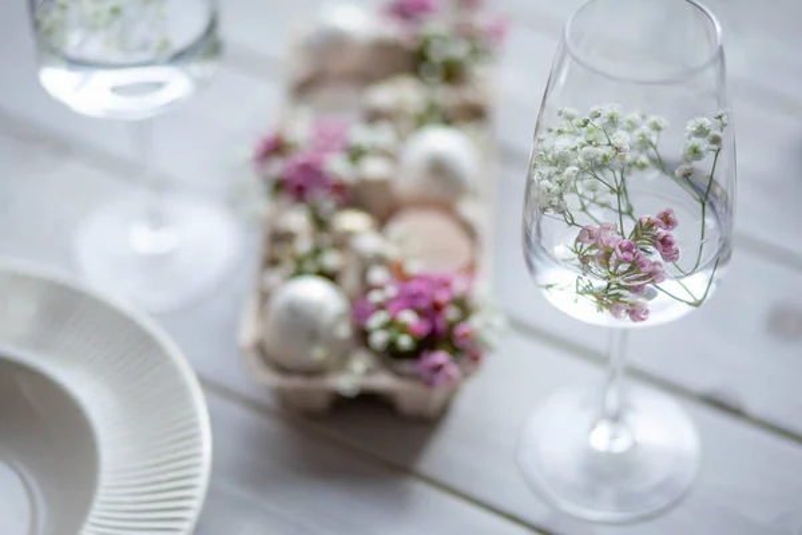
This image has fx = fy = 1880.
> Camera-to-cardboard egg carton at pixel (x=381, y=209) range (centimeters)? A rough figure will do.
Approximately 93 centimetres.
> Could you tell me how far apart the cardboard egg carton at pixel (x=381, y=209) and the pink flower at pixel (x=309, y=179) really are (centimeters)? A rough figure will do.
Approximately 4 centimetres.
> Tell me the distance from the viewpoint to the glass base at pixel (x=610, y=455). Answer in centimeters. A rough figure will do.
Approximately 87 centimetres.
